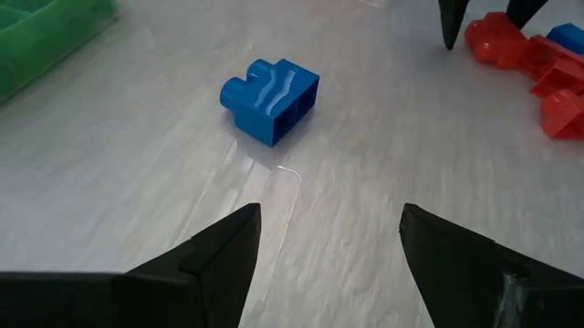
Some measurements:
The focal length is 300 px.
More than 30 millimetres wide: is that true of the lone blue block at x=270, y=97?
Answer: yes
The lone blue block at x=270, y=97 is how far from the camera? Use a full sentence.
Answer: Seen from the camera, the lone blue block at x=270, y=97 lies at a depth of 0.213 metres.
